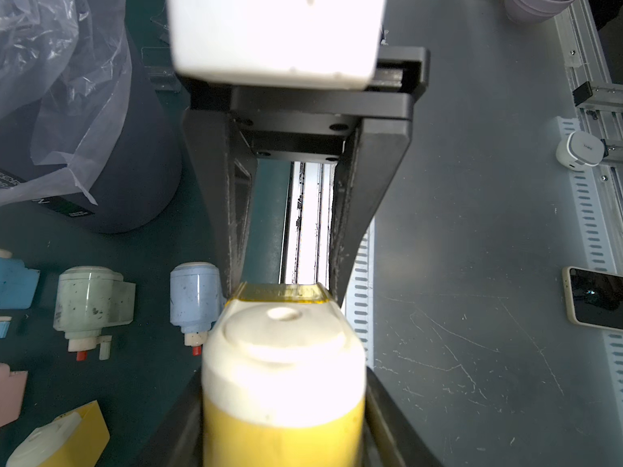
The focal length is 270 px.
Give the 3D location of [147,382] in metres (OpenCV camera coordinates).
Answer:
(-0.210, 0.178, 0.328)

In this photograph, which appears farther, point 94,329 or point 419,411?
point 419,411

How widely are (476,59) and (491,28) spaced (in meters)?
0.085

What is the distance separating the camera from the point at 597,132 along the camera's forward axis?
1.750 feet

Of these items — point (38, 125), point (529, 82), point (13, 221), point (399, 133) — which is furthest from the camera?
point (529, 82)

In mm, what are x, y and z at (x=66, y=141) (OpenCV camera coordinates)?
(-177, -62, 175)

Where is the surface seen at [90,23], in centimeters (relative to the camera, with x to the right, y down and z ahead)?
(-13.7, -12.2, 15.1)

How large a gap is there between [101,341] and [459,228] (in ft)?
1.685

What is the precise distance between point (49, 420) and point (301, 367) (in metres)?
0.436

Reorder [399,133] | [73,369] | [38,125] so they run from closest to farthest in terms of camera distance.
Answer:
1. [399,133]
2. [38,125]
3. [73,369]

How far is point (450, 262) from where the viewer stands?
1.408ft

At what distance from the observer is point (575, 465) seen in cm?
38.9

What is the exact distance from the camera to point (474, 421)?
0.380m

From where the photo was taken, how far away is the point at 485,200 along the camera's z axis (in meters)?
0.464

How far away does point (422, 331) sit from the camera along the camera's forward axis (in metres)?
0.397

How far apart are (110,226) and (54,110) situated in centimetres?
20.5

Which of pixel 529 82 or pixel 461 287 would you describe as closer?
pixel 461 287

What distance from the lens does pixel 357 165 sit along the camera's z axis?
10.3 cm

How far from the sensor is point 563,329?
1.414ft

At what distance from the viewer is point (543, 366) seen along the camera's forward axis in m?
0.413

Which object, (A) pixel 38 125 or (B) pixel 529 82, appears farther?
(B) pixel 529 82

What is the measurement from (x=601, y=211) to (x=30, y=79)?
71.3 cm

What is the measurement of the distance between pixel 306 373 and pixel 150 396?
36.8cm
